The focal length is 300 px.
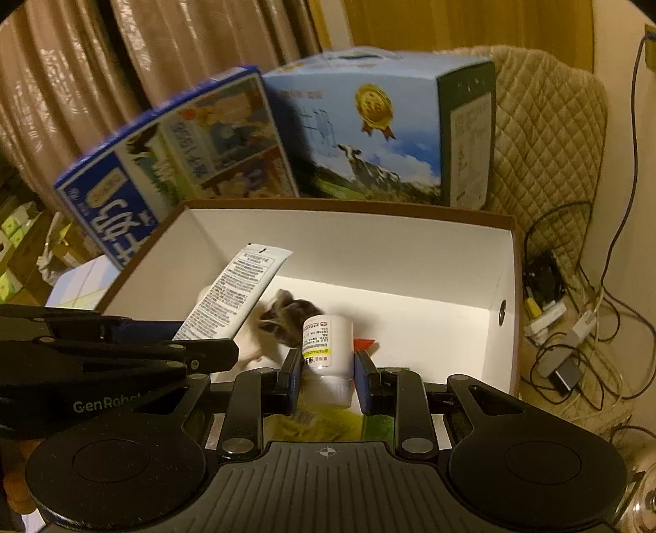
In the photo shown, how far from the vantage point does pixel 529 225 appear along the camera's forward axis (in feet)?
1.70

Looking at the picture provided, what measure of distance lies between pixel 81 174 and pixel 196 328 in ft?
0.85

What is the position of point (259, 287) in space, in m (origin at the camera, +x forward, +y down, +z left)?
(0.188, 0.002, 0.042)

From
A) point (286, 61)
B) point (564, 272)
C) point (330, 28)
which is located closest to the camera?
point (330, 28)

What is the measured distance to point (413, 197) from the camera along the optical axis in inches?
11.71

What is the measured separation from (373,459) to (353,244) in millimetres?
233

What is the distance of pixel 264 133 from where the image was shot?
1.105 ft

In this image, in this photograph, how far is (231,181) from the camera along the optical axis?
14.13 inches

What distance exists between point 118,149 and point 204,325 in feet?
0.81

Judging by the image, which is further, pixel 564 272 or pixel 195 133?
pixel 564 272

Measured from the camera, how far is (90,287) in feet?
1.56

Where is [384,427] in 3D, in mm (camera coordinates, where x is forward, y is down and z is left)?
(180, 92, -37)

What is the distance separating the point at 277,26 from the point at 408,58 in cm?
95.9

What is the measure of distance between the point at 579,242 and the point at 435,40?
54.2 centimetres

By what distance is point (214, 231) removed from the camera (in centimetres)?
34.5

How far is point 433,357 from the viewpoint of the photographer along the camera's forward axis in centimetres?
26.1

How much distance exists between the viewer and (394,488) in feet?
0.15

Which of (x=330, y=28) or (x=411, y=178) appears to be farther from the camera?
(x=330, y=28)

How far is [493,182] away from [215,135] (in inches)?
16.45

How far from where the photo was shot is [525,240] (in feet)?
1.77

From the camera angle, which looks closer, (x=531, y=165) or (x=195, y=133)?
(x=195, y=133)

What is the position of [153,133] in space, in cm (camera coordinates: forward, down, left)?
(27.1, -16.7, 19.2)

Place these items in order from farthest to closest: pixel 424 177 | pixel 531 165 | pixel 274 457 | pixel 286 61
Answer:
pixel 286 61 → pixel 531 165 → pixel 424 177 → pixel 274 457
